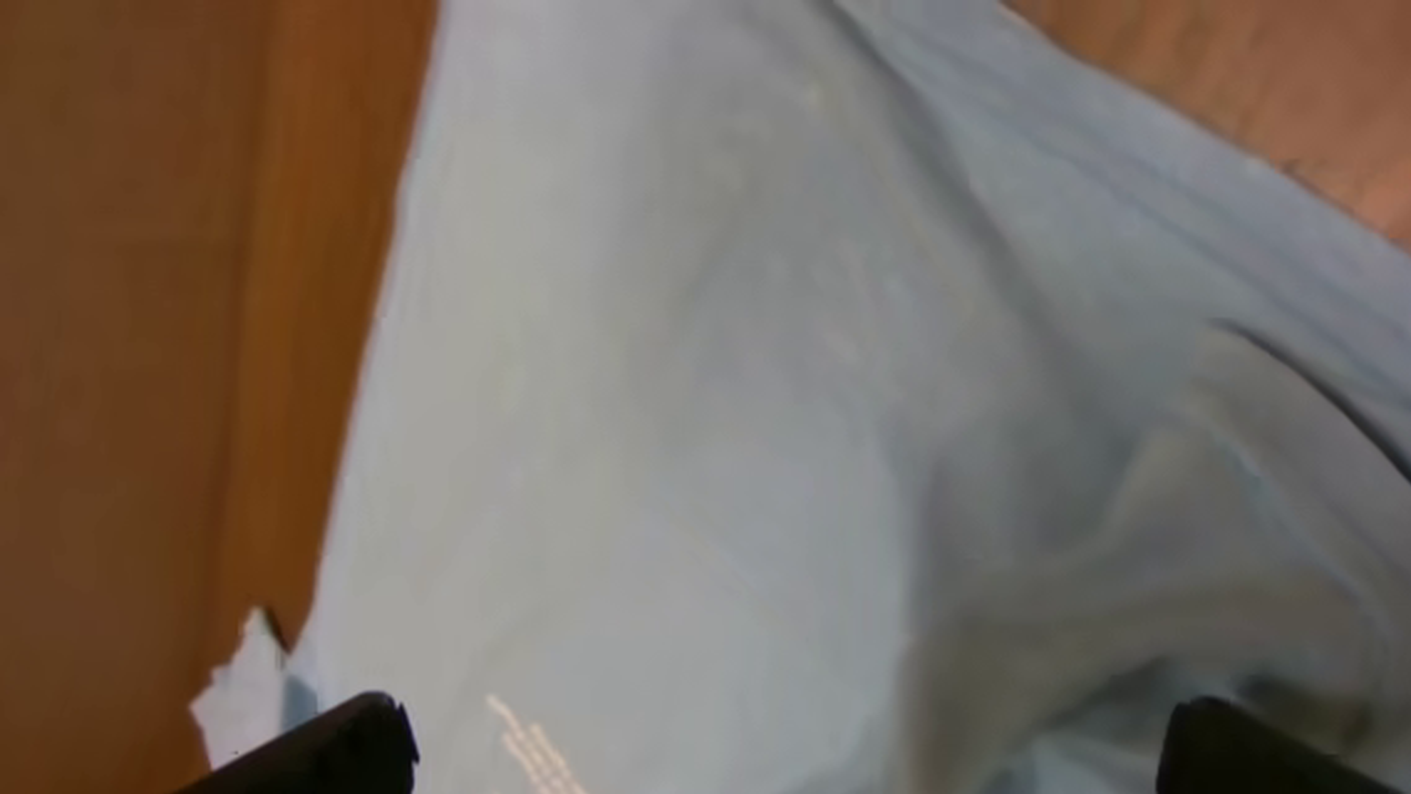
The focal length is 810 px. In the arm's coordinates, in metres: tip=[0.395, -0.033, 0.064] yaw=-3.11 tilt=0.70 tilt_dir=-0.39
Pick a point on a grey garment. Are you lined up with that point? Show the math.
Grey garment: at (1270, 586)
Where the gripper would land, going straight down: (1029, 577)
Offset right in the picture ≈ 0.039 m
Offset up in the picture ≈ 0.007 m
Picture right, in the arm's axes = (cos(yaw), sin(yaw)) = (cos(-3.11), sin(-3.11)) = (-1.000, -0.032)
Picture up, in the arm's axes = (-sin(yaw), cos(yaw)) = (0.032, -1.000)
Move = offset right * picture right + offset up * picture up = 0.039 * (-1.000, -0.032) + 0.007 * (0.032, -1.000) = (-0.039, -0.008) m
New position = tip + move = (0.395, -0.033) + (-0.039, -0.008) = (0.356, -0.041) m
Distance to move = sqrt((-0.039)^2 + (-0.008)^2) = 0.040 m
Lined up (within 0.02 m)? 0.040 >= 0.02, so no
